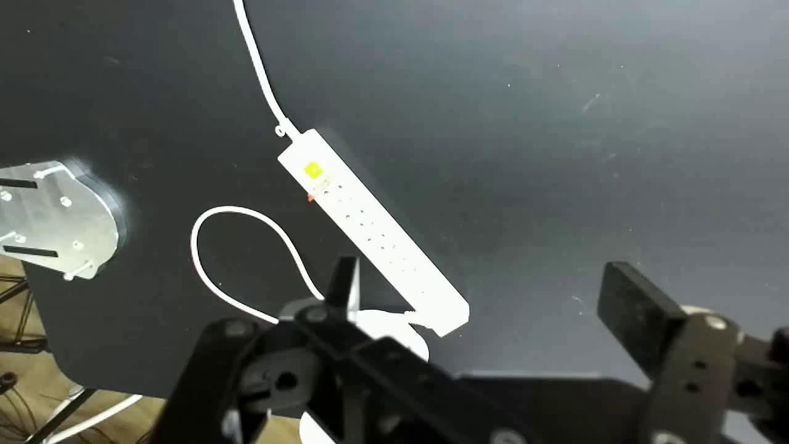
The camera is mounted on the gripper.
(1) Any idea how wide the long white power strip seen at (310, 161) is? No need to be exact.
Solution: Approx. 61 mm
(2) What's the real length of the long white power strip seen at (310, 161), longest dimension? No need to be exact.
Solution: Approx. 324 mm
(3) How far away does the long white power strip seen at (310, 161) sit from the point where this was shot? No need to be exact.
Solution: Approx. 557 mm
